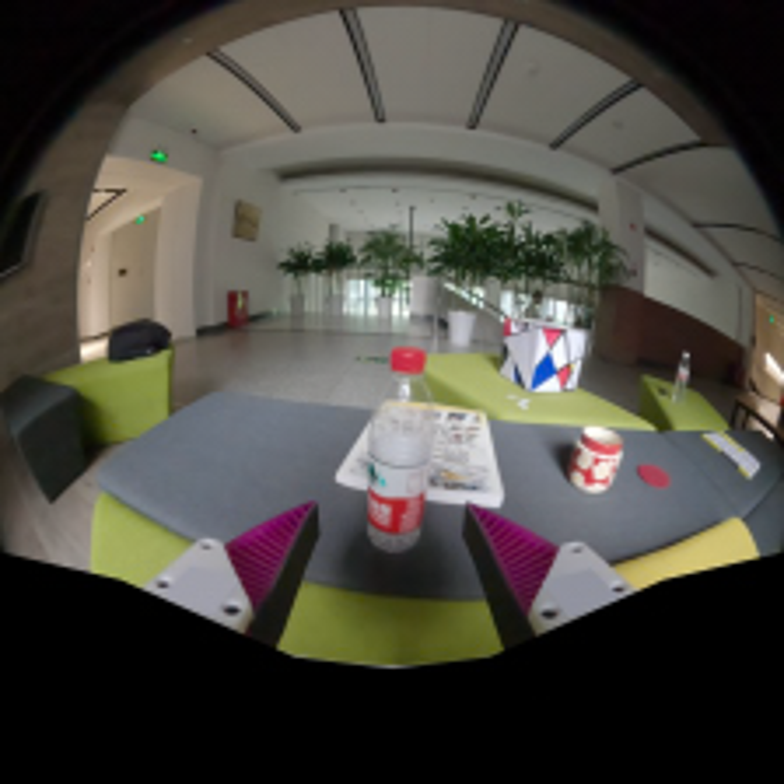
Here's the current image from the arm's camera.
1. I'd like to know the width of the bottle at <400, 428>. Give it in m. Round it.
I'd estimate 0.06m.
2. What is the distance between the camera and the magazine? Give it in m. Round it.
The magazine sits about 0.48m away.
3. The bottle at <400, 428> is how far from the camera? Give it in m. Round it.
I'd say 0.27m.
